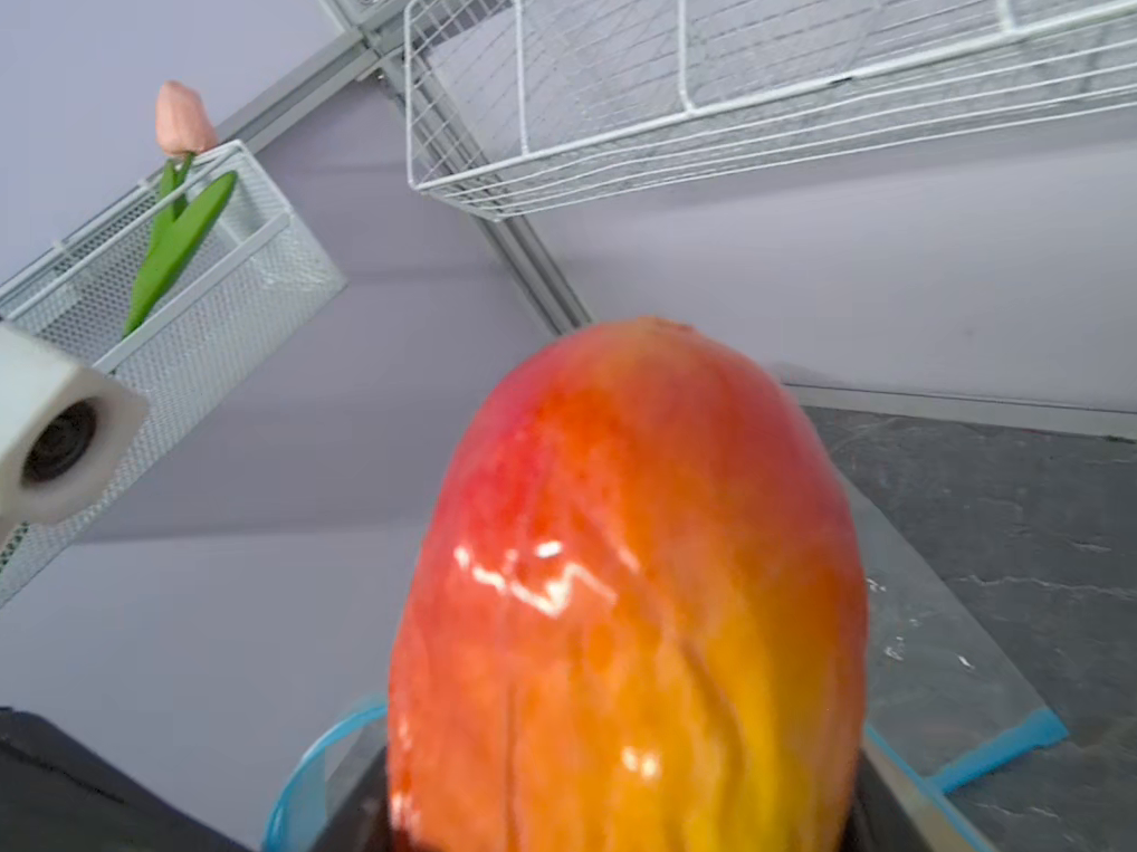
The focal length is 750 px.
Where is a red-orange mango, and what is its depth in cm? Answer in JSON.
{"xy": [633, 615], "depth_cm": 6.7}
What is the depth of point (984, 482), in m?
0.47
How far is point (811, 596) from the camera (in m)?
0.07
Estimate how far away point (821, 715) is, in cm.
7.0
